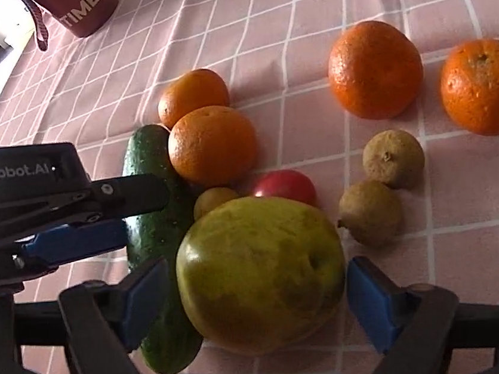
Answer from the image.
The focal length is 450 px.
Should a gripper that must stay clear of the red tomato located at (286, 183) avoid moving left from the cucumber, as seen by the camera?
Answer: no
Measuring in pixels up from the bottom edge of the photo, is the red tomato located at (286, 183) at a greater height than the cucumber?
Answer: yes
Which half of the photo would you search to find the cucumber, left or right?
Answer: left
